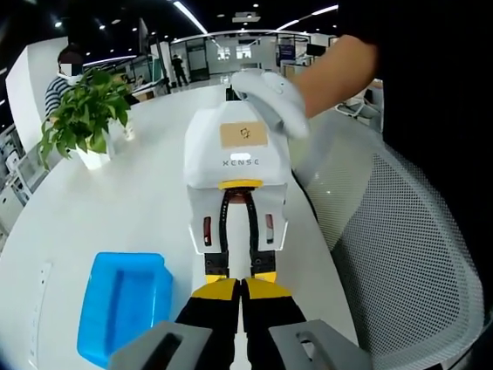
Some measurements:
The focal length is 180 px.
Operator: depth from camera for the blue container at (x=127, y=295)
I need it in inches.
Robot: Depth: 8.2 in.
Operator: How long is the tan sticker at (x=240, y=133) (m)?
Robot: Maybe 0.024 m.
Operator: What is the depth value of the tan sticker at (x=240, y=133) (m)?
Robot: I'd estimate 0.094 m.
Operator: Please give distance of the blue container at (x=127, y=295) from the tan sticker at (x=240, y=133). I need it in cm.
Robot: Roughly 27.2 cm in a straight line.
